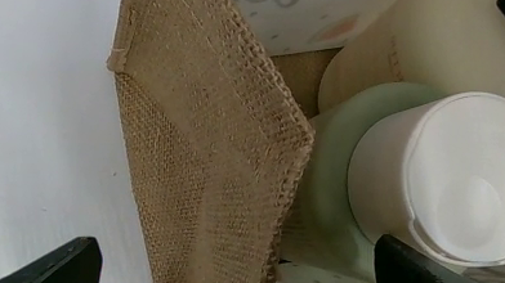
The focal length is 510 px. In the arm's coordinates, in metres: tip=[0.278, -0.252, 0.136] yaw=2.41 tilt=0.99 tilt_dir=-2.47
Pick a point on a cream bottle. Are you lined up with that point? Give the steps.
Cream bottle: at (466, 3)
Spot straight below the gripper: (232, 249)
Offset right in the image ≈ 0.083 m
Offset up in the image ≈ 0.084 m
Image right, in the arm's axes = (cos(yaw), sin(yaw)) = (cos(2.41), sin(2.41)) = (-0.744, 0.668)
Image up, in the arm's axes = (-sin(yaw), cos(yaw)) = (-0.668, -0.744)
Move = offset right × image right + offset up × image up = 0.083 × (-0.744, 0.668) + 0.084 × (-0.668, -0.744) = (-0.118, -0.007) m
Target = tip + move = (0.278, -0.252) + (-0.118, -0.007) = (0.160, -0.259) m
Length of the move = √((-0.118)² + (-0.007)²) = 0.118 m
Lined up (within 0.02 m)? 0.118 ≥ 0.02, so no
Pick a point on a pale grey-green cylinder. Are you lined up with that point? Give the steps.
Pale grey-green cylinder: at (333, 188)
Spot straight below the gripper: (232, 249)
Offset right in the image ≈ 0.032 m
Offset up in the image ≈ 0.018 m
Image right, in the arm's axes = (cos(yaw), sin(yaw)) = (cos(2.41), sin(2.41)) = (-0.744, 0.668)
Image up, in the arm's axes = (-sin(yaw), cos(yaw)) = (-0.668, -0.744)
Move = offset right × image right + offset up × image up = 0.032 × (-0.744, 0.668) + 0.018 × (-0.668, -0.744) = (-0.036, 0.008) m
Target = tip + move = (0.278, -0.252) + (-0.036, 0.008) = (0.242, -0.244) m
Length of the move = √((-0.036)² + 0.008²) = 0.037 m
Lined up (within 0.02 m)? 0.037 ≥ 0.02, so no
